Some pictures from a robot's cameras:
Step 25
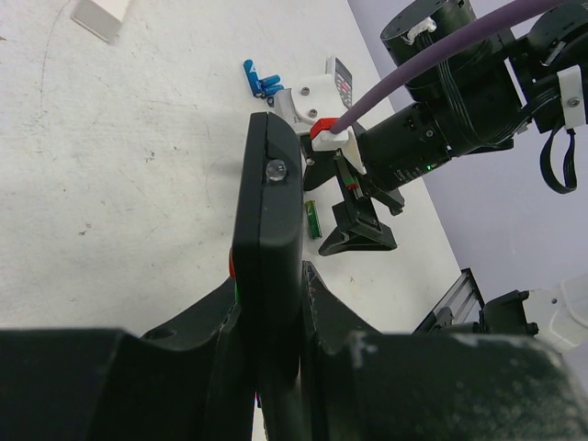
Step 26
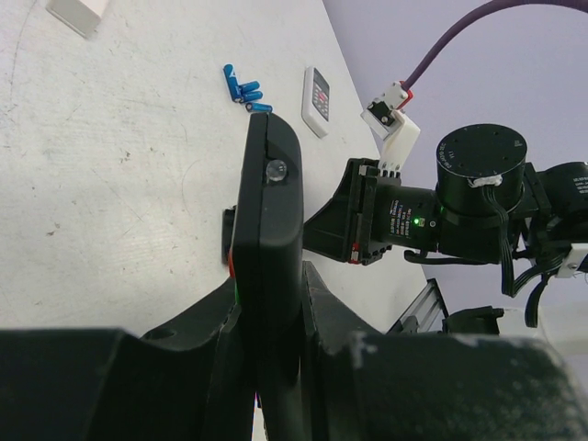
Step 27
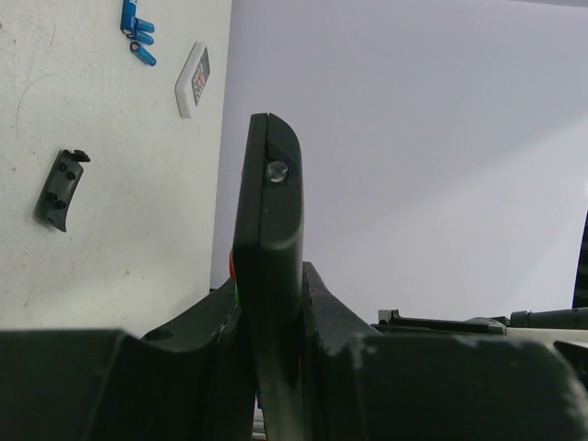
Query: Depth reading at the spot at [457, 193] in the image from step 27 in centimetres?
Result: 83.5 cm.
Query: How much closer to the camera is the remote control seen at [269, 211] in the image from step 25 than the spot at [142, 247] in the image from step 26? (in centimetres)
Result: 17.8 cm.
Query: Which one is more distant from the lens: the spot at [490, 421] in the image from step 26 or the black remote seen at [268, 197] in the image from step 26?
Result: The black remote seen at [268, 197] in the image from step 26.
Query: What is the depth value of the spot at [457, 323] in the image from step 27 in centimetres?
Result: 25.1 cm.
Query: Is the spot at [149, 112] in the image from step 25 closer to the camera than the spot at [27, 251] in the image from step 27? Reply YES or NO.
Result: NO.
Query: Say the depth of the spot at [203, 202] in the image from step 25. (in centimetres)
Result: 29.8 cm.
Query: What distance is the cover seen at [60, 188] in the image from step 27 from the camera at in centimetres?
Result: 25.7 cm.
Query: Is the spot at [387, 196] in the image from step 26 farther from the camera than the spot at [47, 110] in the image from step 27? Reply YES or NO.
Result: YES.
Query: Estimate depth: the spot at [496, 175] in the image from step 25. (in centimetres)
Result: 71.3 cm.
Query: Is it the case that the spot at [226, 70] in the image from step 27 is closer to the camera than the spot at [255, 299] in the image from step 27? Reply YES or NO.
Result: NO.
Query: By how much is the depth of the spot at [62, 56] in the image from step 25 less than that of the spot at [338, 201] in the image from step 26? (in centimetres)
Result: 10.7 cm.
